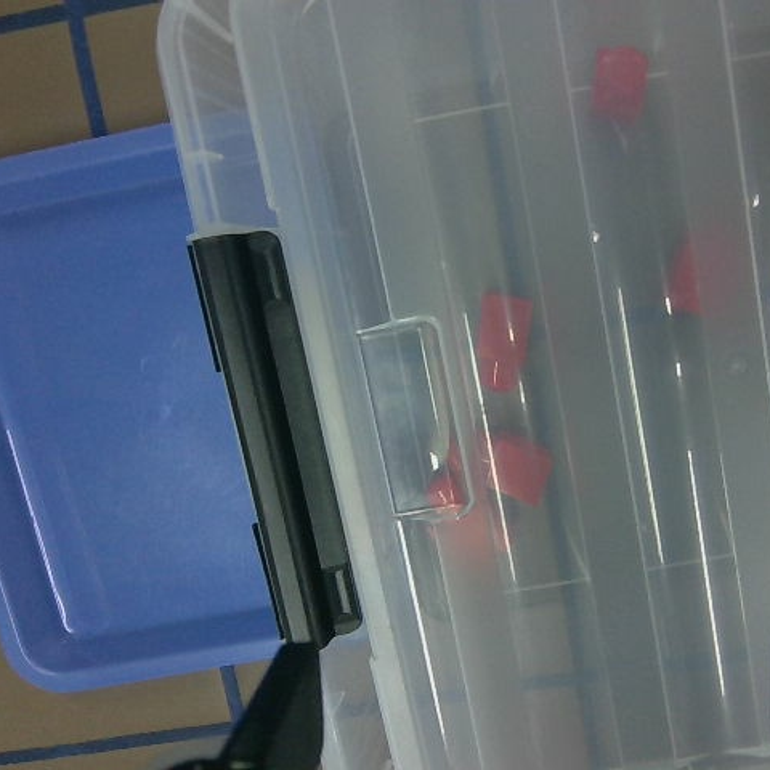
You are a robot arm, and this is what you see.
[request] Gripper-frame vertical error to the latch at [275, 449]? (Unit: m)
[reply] 0.016 meters up.
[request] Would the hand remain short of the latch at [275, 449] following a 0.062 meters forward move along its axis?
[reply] Yep.
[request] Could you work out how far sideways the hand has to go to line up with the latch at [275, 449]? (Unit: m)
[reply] 0.100 meters to the left.
